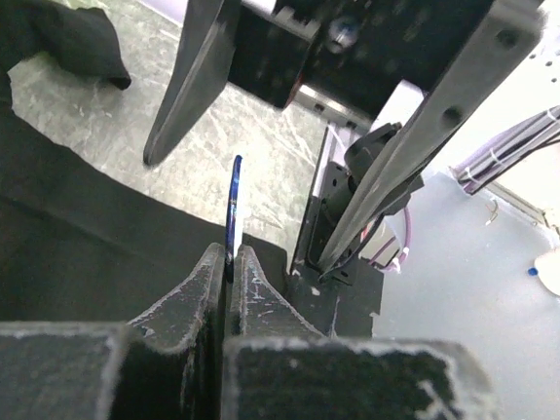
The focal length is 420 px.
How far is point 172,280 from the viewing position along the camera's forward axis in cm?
41.4

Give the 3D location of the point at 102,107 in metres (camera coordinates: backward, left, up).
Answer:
(-0.504, 0.220, 0.127)

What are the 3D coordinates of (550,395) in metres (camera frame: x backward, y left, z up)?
(-0.604, -0.371, -0.254)

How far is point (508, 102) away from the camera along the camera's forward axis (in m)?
0.454

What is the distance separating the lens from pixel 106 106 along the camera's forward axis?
507 millimetres

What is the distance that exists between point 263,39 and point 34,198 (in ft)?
0.986

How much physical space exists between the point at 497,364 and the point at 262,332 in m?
0.615

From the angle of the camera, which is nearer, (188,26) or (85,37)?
(188,26)

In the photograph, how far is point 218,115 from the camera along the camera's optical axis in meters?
0.598

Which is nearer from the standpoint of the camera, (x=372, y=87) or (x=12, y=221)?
(x=372, y=87)

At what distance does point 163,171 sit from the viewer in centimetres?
49.4

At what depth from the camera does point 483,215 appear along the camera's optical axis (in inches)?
31.12

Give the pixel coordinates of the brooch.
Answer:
[234, 202]

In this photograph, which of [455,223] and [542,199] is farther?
[542,199]

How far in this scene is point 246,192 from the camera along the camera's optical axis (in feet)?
1.776

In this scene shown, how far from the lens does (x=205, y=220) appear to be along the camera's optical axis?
48.0 cm

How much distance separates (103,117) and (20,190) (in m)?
0.148

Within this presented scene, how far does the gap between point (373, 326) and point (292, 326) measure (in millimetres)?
463
